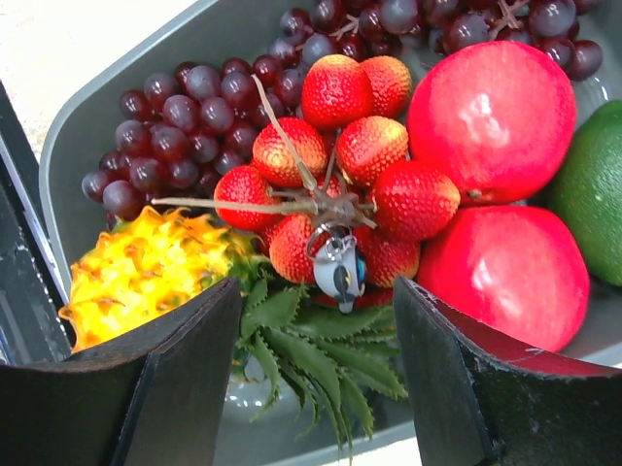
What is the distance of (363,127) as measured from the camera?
7.19 inches

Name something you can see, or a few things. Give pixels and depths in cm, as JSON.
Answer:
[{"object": "spiky orange fruit", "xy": [146, 267], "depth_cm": 18.8}]

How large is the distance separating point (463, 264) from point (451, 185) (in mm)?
35

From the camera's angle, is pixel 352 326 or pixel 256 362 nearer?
pixel 352 326

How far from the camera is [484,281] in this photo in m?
0.164

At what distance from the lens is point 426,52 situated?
0.219 m

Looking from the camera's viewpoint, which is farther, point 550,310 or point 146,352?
point 550,310

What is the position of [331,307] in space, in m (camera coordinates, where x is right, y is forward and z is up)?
(0.007, 0.196, -0.035)

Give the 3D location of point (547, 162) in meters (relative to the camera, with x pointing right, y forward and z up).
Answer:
(0.101, 0.167, 0.034)

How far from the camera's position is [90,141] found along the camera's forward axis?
253mm

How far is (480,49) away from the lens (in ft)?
0.557

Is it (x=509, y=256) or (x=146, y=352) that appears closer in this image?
(x=146, y=352)

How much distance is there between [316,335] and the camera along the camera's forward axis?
185 millimetres

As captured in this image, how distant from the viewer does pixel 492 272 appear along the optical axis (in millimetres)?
163

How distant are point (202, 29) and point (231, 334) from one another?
0.598ft

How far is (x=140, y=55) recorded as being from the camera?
0.728 feet

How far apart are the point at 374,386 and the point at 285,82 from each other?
175 millimetres

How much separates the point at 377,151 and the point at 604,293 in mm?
137
